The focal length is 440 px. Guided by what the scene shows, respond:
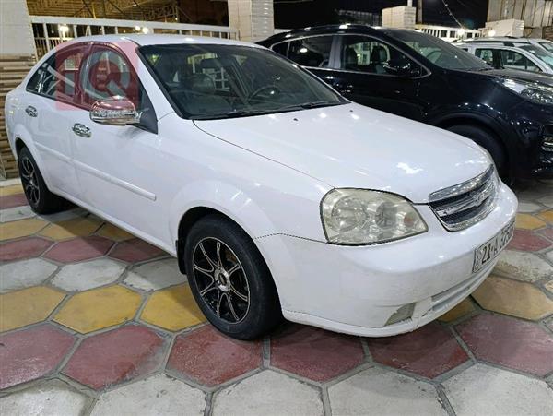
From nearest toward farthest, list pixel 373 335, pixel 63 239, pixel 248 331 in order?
pixel 373 335 < pixel 248 331 < pixel 63 239

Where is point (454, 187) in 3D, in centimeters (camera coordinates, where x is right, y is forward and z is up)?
(73, 181, 8)

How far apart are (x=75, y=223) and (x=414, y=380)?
2913 mm

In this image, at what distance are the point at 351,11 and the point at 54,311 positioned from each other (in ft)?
50.7

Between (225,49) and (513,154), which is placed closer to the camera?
(225,49)

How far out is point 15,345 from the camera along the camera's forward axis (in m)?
2.11

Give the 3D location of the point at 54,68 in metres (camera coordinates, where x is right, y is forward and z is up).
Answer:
(-1.65, 3.29, 1.04)

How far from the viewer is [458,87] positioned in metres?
3.89

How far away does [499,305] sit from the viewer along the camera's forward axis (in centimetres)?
236

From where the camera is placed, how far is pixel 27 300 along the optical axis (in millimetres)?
2508

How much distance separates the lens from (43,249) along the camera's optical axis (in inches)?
124

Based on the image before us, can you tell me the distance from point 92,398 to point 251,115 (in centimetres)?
146

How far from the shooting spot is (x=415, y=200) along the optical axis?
167cm

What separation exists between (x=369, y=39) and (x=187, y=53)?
2.44 metres

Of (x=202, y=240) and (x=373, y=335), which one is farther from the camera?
(x=202, y=240)

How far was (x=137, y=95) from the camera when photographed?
2.35 m

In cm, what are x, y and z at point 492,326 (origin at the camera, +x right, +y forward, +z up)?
(107, 219, -59)

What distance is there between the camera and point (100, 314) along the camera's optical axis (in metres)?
2.35

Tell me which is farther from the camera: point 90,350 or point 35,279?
point 35,279

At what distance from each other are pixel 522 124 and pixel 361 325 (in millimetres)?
2815

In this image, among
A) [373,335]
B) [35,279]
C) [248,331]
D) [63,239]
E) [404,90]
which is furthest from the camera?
[404,90]

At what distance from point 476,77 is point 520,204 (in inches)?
46.4

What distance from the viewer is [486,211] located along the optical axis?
1.96 metres
